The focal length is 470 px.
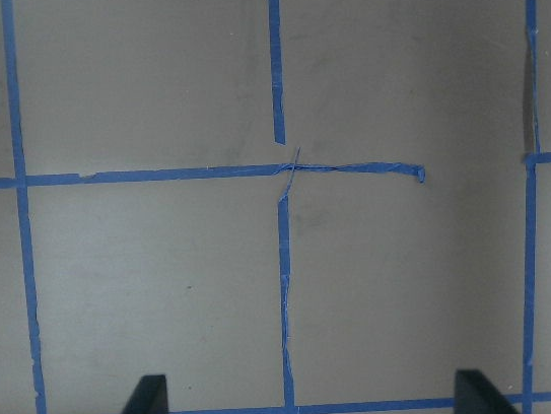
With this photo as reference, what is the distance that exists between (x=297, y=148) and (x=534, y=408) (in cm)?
35.3

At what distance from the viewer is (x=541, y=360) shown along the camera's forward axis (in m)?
0.467

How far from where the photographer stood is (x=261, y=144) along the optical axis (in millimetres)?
442

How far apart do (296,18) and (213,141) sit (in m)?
0.135

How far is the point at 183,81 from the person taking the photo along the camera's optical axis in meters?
0.435

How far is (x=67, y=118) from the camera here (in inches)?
17.17

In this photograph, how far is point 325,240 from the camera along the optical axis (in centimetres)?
45.2

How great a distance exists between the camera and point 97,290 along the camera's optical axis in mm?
451

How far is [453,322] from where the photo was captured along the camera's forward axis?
46.2cm

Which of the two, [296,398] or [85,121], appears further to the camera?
[296,398]

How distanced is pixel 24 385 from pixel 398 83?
463mm

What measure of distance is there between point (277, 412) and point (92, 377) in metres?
0.185

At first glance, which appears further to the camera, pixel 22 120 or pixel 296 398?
pixel 296 398

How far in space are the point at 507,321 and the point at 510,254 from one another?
6.7 cm

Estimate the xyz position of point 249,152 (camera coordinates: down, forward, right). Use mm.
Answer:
(-51, 443, -25)

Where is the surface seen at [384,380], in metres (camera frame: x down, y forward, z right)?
(0.172, 0.465, 0.108)

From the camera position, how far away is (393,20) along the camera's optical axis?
1.426 ft

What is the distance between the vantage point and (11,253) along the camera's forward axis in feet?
1.463

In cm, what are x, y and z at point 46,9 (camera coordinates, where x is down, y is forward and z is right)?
(-17.9, 42.7, -20.8)

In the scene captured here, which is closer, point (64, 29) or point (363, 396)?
point (64, 29)

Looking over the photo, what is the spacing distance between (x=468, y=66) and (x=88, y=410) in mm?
493
